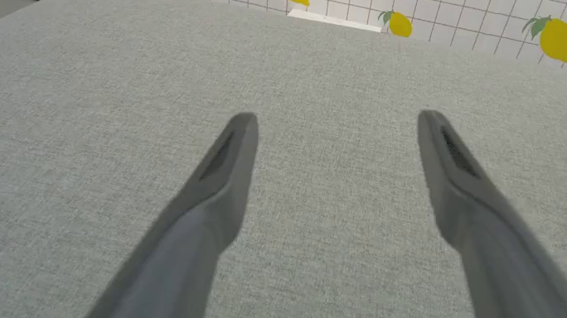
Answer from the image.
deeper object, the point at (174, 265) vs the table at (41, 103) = table at (41, 103)
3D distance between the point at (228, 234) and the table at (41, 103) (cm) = 24.9
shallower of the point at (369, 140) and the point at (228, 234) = point at (228, 234)
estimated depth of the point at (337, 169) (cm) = 24.0
